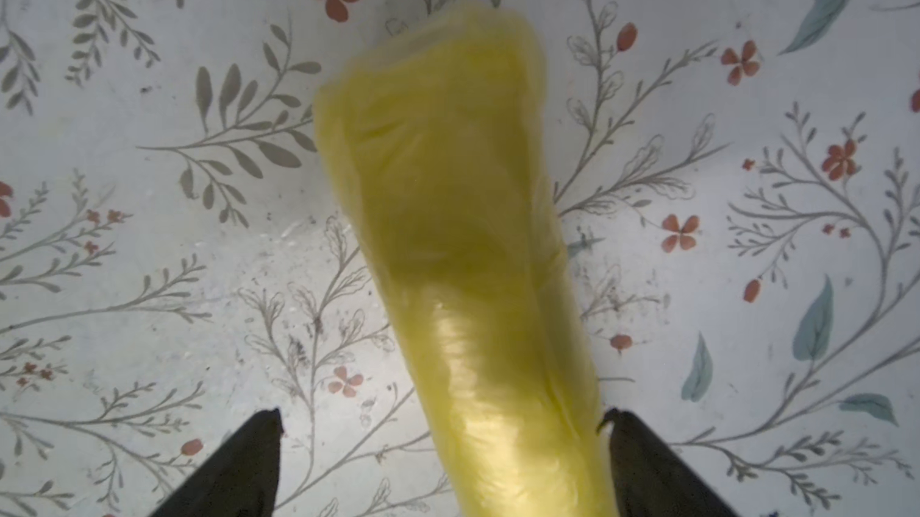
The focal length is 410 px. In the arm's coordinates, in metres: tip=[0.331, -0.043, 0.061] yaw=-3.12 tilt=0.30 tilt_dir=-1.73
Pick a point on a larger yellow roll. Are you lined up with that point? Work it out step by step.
Larger yellow roll: pixel (428, 116)
Going straight down, the gripper lands at: (449, 406)
Offset right in the image ≈ -0.005 m
Offset up in the image ≈ 0.068 m
Image right, in the arm's axes = (cos(yaw), sin(yaw)) = (cos(-3.12), sin(-3.12)) = (-1.000, -0.022)
Image up, in the arm's axes = (-sin(yaw), cos(yaw)) = (0.022, -1.000)
Move = offset right × image right + offset up × image up = -0.005 × (-1.000, -0.022) + 0.068 × (0.022, -1.000) = (0.006, -0.068) m
Target = tip + move = (0.331, -0.043) + (0.006, -0.068) = (0.337, -0.111) m
Length of the move = √(0.006² + (-0.068)²) = 0.068 m
Lined up (within 0.02 m)? 0.068 ≥ 0.02, so no
